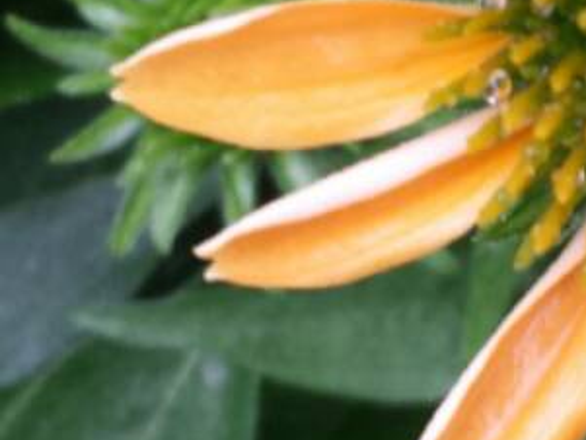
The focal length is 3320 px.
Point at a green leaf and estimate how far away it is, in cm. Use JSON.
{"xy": [320, 330], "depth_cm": 26.3}
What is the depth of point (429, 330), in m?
0.265
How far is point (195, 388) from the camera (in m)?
0.290
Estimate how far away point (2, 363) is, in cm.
29.7
